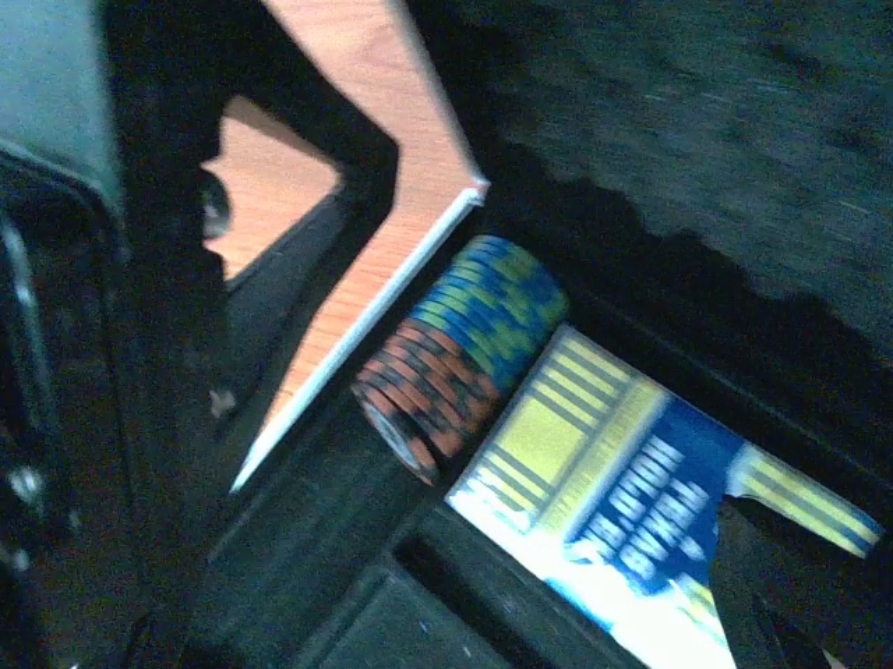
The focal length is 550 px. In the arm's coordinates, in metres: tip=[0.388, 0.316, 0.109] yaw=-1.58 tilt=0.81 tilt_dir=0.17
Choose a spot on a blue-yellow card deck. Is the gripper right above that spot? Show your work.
Blue-yellow card deck: at (600, 477)
Where the gripper would land: (496, 528)
Offset right in the picture ≈ 0.030 m
Offset up in the picture ≈ 0.013 m
Picture right, in the arm's axes = (cos(yaw), sin(yaw)) = (cos(-1.58), sin(-1.58)) = (-0.009, -1.000)
Picture up, in the arm's axes = (-sin(yaw), cos(yaw)) = (1.000, -0.009)
Move = offset right × picture right + offset up × picture up = 0.030 × (-0.009, -1.000) + 0.013 × (1.000, -0.009) = (0.013, -0.030) m
New position = tip + move = (0.388, 0.316) + (0.013, -0.030) = (0.401, 0.286) m
Length of the move = √(0.013² + (-0.030)²) = 0.033 m
Lined up (within 0.02 m)? 0.033 ≥ 0.02, so no
